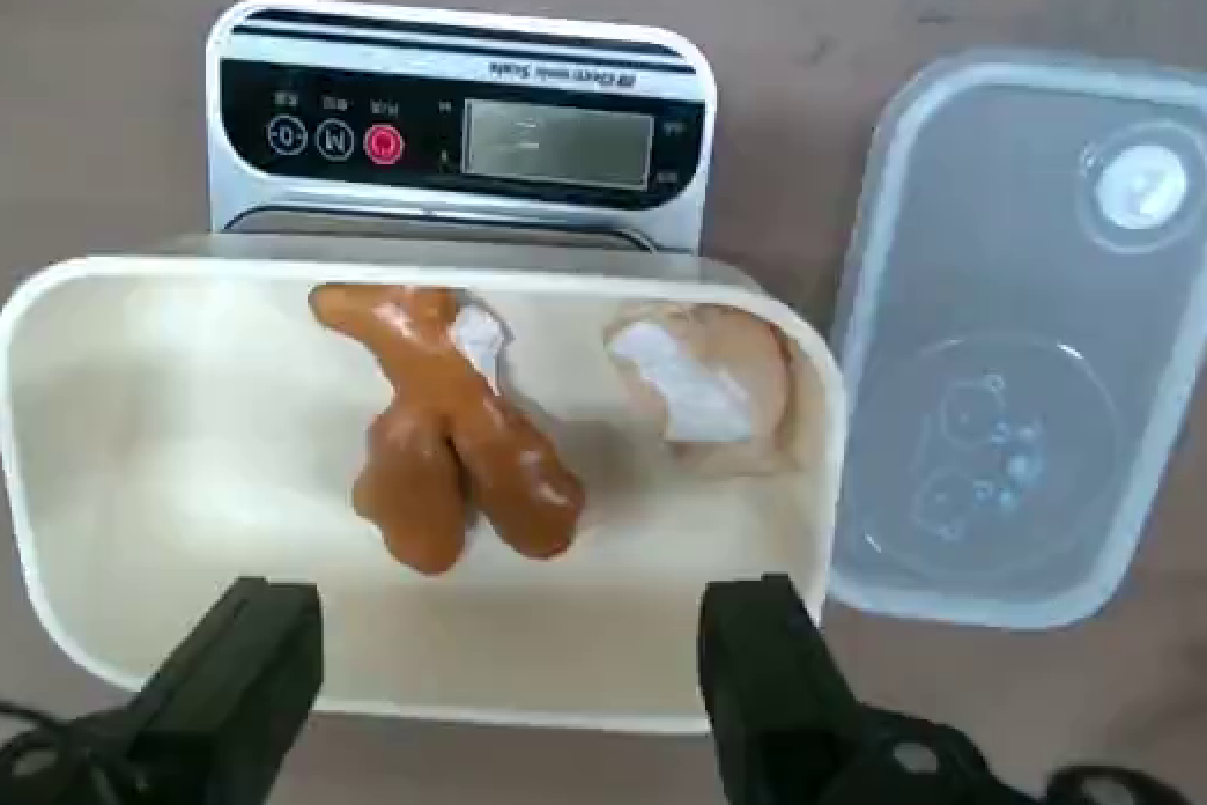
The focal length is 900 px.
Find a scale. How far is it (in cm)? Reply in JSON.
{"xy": [364, 119], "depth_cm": 25.8}
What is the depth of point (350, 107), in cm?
25.8
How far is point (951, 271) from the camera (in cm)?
28.1
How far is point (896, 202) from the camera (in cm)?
27.5
